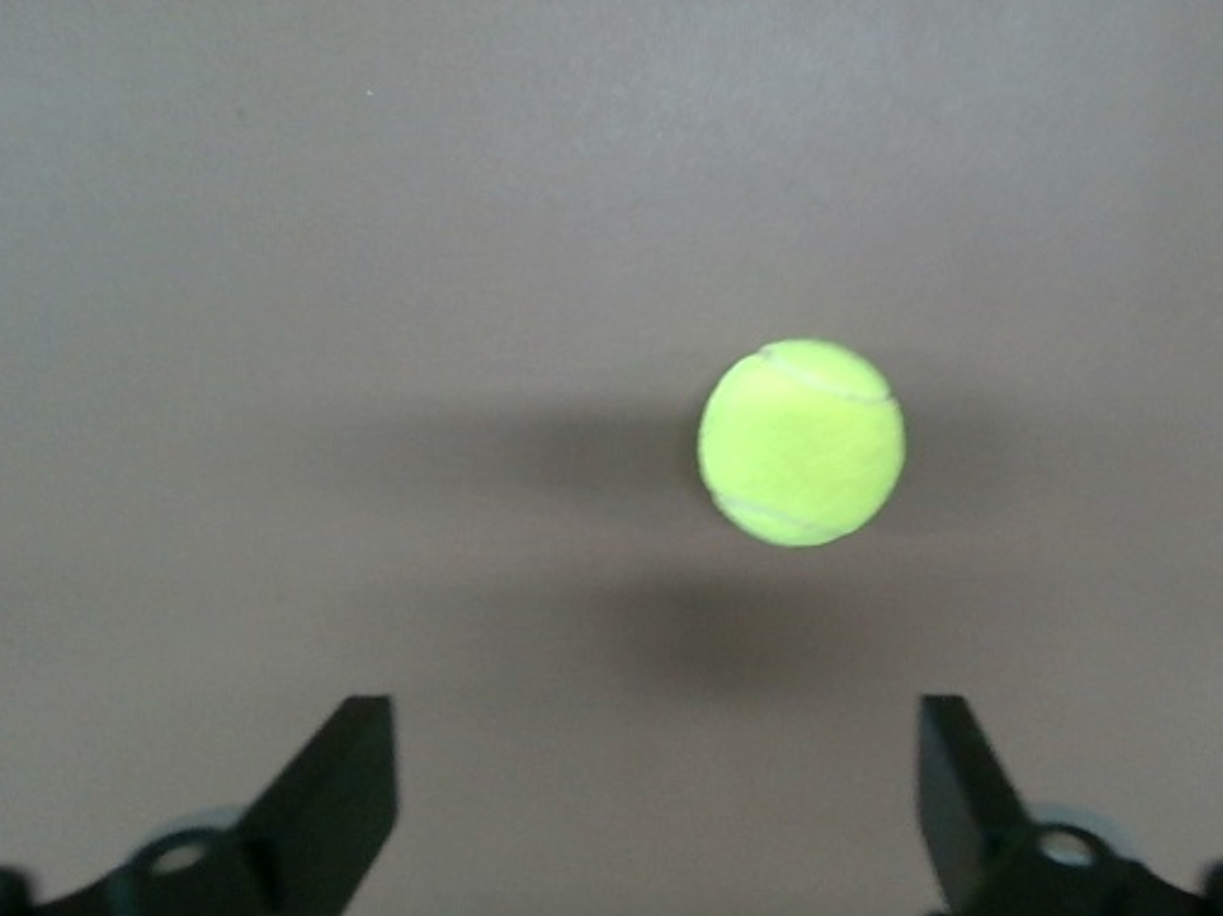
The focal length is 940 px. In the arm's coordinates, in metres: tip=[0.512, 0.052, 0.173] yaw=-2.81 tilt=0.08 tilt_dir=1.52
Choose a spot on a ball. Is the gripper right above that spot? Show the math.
Ball: at (802, 444)
Going straight down, the gripper lands at: (702, 460)
Offset right in the picture ≈ 0.032 m
Offset up in the picture ≈ 0.017 m
Picture right, in the arm's axes = (cos(yaw), sin(yaw)) = (cos(-2.81), sin(-2.81)) = (-0.946, -0.326)
Picture up, in the arm's axes = (-sin(yaw), cos(yaw)) = (0.326, -0.946)
Move = offset right × picture right + offset up × picture up = 0.032 × (-0.946, -0.326) + 0.017 × (0.326, -0.946) = (-0.025, -0.027) m
Target = tip + move = (0.512, 0.052) + (-0.025, -0.027) = (0.487, 0.025) m
Distance to move = √((-0.025)² + (-0.027)²) = 0.037 m
Lined up (within 0.02 m)? 0.037 ≥ 0.02, so no
